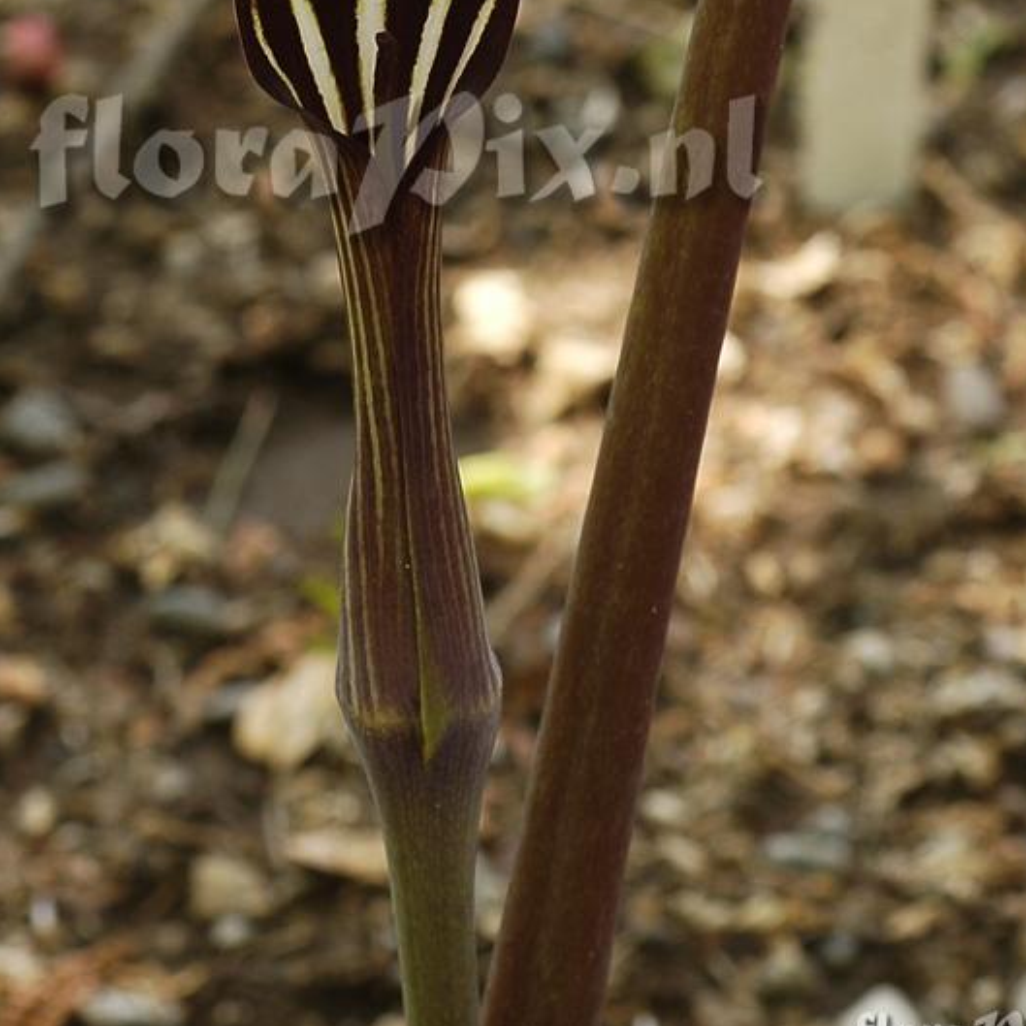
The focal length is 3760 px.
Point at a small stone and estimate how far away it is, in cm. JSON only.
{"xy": [289, 714], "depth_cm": 62.4}
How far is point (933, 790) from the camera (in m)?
0.606
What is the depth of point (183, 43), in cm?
75.2
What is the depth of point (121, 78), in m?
0.746
